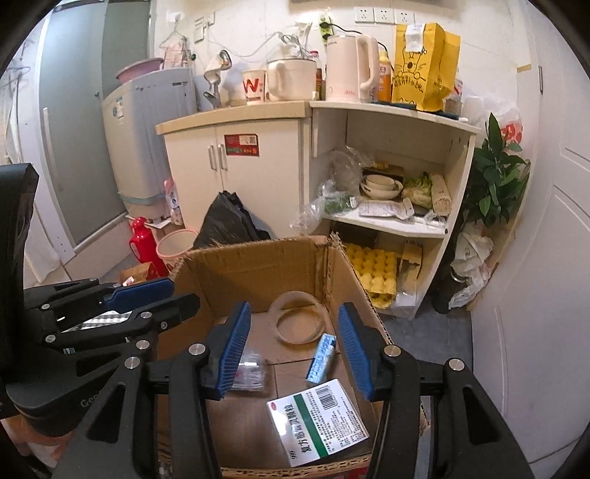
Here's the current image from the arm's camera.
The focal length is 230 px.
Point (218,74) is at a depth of 0.875 m.
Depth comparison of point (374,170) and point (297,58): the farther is point (374,170).
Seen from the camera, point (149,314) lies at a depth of 0.105 m.
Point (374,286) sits 0.846 m from the camera.
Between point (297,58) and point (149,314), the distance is 0.738 m.
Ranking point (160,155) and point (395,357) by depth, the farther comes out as point (160,155).
